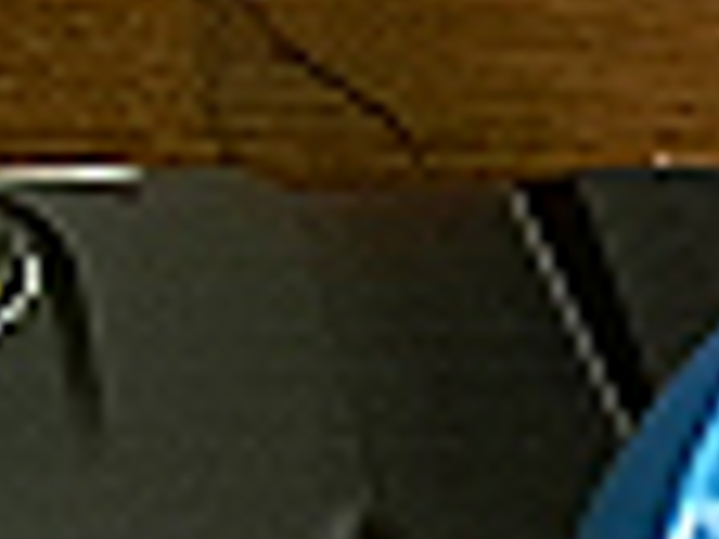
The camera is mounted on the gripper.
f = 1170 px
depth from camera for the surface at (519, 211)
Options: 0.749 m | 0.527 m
0.749 m
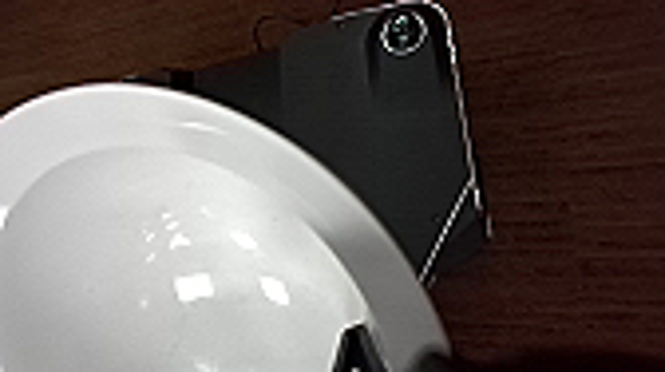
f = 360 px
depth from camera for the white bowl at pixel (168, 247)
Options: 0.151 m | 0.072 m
0.151 m
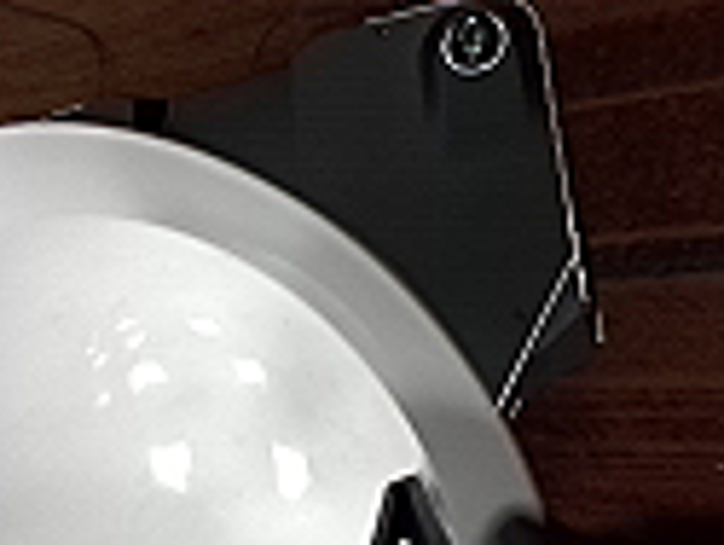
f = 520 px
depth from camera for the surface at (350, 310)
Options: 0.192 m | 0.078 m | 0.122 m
0.122 m
